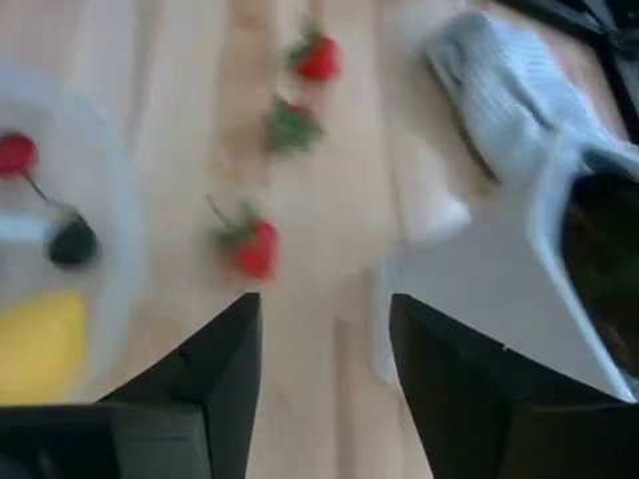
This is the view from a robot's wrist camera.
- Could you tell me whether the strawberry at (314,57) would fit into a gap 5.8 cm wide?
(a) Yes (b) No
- a
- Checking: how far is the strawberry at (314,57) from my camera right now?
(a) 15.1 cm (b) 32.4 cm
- b
